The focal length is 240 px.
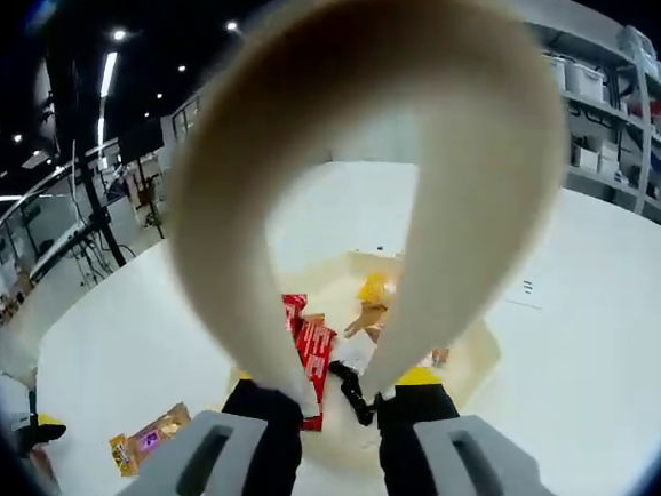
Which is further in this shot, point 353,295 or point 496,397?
point 353,295

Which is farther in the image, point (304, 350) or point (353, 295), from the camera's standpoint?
point (353, 295)

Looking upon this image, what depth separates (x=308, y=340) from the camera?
0.175 m

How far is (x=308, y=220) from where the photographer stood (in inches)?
18.78

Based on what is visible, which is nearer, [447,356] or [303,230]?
[447,356]

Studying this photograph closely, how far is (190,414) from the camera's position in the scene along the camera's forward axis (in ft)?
0.484

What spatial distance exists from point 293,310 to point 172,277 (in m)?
0.288

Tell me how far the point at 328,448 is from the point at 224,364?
0.425ft

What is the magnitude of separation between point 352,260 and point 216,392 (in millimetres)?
201

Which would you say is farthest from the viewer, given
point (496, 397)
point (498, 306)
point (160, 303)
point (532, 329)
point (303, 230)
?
point (303, 230)

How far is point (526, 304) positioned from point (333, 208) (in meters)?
0.407

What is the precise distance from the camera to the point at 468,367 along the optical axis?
0.145 m

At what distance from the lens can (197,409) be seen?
0.153 m

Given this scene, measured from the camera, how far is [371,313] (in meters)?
0.206

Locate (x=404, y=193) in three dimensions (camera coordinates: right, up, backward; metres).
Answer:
(0.175, 0.130, -0.546)

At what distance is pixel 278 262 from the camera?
1.153 feet

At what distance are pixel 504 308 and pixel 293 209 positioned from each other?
0.458m

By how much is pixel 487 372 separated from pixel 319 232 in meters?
0.335

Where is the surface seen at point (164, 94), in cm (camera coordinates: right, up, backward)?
(-309.5, 284.8, -297.2)

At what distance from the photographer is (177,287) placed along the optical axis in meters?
0.327

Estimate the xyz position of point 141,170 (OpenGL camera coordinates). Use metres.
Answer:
(-1.987, 0.812, -1.855)

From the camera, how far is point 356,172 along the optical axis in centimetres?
78.8

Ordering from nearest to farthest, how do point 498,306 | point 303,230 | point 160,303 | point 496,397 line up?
point 496,397 < point 498,306 < point 160,303 < point 303,230
